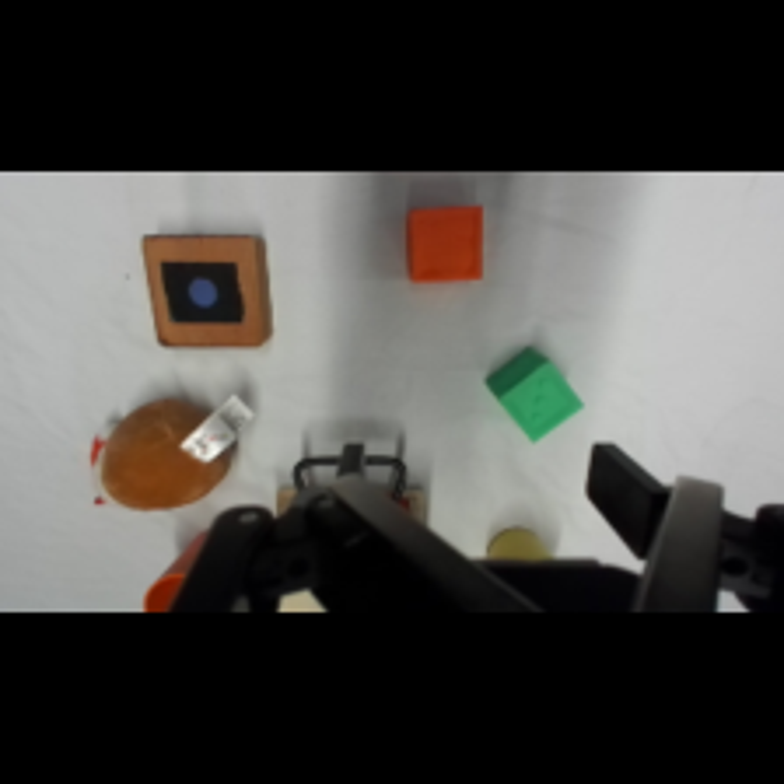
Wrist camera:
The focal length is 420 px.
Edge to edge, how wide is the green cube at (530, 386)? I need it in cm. 5.4
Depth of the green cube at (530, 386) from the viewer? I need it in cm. 37.2
